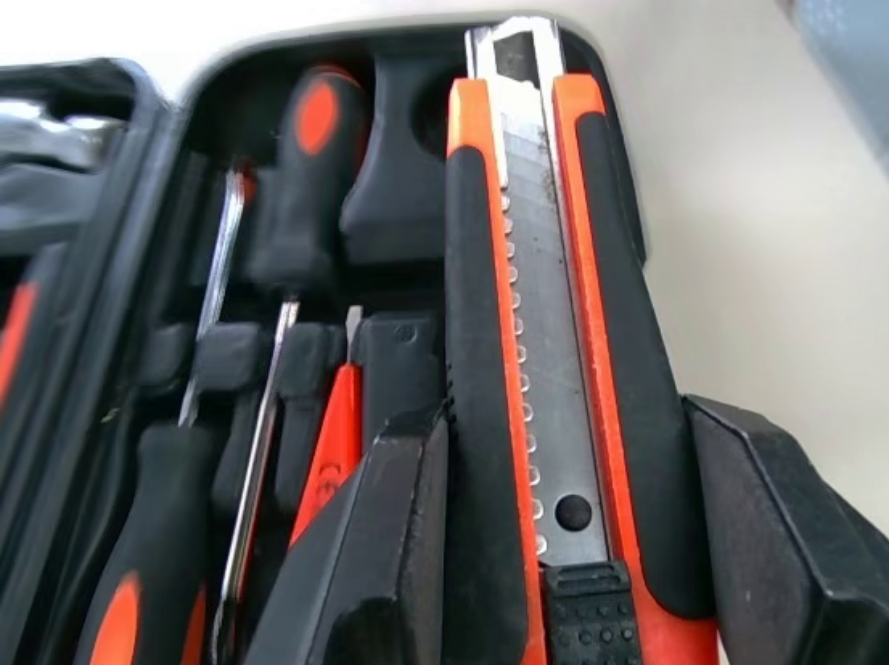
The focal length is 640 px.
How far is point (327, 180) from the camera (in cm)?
18.3
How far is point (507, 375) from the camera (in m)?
0.095
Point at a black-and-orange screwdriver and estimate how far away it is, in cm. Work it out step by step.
Pixel: (140, 643)
Endpoints: (105, 570), (204, 591)
Span in pixels = √((204 − 105)² + (591 − 570)²) = 101 px
True span ≈ 2.2 cm
Distance from the camera = focal length × true span ÷ span in pixels = 640 × 2.2 ÷ 101 = 13.9 cm
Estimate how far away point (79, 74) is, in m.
0.213
